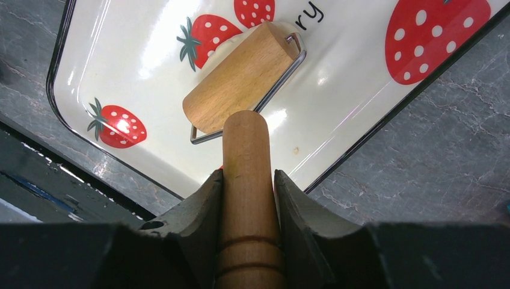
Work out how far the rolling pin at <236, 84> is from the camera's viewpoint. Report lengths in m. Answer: About 0.188 m.
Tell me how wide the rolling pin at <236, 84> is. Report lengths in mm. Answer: About 40 mm.
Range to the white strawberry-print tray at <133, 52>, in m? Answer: About 0.231 m.
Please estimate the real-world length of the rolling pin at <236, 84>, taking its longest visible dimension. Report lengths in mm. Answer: About 96 mm.
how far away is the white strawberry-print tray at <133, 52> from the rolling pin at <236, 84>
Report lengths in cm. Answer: About 11.1 cm.
